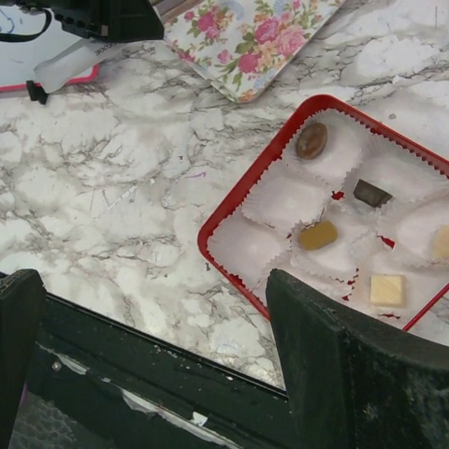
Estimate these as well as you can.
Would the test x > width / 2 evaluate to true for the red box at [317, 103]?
yes
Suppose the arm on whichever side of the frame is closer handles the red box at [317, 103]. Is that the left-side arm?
no
